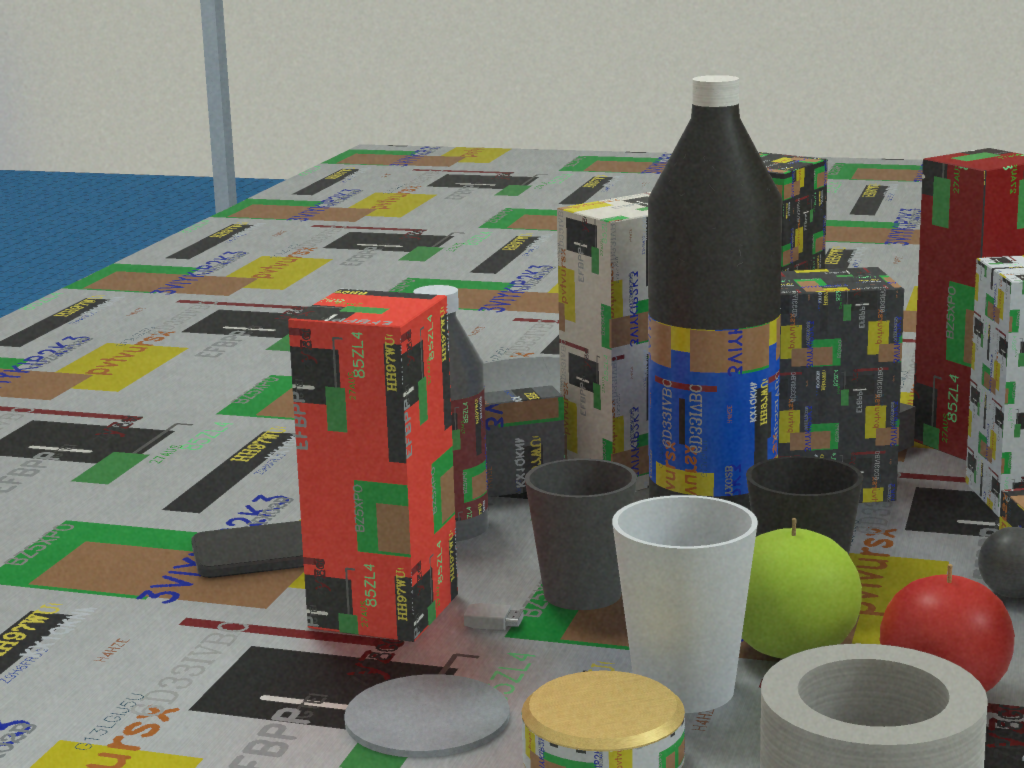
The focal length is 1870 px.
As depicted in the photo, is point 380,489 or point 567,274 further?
point 567,274

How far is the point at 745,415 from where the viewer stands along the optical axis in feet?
4.04

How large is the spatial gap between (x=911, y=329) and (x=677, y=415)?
59.5 centimetres

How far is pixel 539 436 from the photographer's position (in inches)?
53.66

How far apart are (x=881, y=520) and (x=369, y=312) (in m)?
0.42

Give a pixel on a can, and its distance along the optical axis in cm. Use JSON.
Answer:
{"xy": [603, 723], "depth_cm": 95.3}

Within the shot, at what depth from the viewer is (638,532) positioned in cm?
106.2

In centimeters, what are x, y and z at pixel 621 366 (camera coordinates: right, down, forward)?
(7.8, -1.2, 133.3)

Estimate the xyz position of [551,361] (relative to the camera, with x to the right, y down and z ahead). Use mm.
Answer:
(33, -19, 1572)

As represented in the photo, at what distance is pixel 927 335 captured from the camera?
142.5cm

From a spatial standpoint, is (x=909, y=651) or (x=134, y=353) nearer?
(x=909, y=651)

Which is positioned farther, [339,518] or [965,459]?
[965,459]

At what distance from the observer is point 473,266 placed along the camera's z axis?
2049 mm

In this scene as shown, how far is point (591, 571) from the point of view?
1.16m

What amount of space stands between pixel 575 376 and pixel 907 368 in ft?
1.34

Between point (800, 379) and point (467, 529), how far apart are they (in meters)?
0.25

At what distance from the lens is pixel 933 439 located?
1440mm

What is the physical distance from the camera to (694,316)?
1211 millimetres
